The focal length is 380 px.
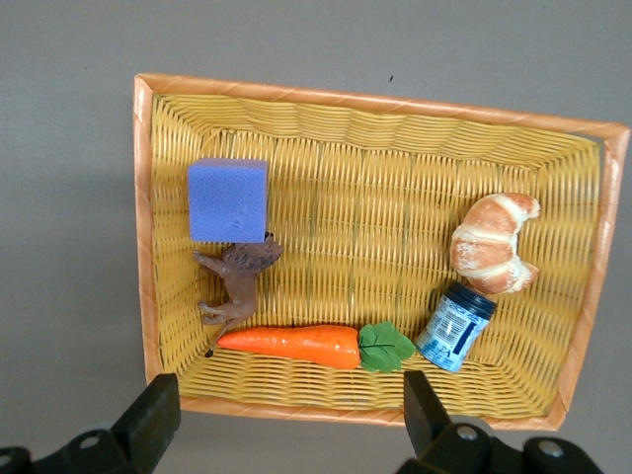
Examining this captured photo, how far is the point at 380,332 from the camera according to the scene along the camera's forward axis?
0.36 m

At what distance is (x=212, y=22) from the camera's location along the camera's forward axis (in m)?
0.34

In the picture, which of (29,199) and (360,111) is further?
(29,199)

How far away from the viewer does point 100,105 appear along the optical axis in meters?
0.35

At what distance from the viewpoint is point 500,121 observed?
0.30 metres

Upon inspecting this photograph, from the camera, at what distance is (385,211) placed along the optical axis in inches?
14.62

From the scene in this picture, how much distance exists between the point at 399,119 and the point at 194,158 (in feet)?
0.59

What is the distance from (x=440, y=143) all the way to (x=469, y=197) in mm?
65

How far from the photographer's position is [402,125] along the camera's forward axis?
31.3 centimetres

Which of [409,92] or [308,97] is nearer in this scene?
[308,97]

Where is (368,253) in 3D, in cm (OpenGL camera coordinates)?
(5.0, -1.5, -38.0)

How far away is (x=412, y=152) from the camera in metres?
0.35

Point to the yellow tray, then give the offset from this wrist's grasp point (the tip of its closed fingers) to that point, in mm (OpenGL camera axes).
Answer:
(376, 103), offset (55, 161, -122)

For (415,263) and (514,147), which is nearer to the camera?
(514,147)

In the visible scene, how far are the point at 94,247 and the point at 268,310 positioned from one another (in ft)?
0.60

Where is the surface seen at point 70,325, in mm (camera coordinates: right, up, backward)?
(-256, -90, -391)

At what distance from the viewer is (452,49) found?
0.35 meters

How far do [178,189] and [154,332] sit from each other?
124 millimetres
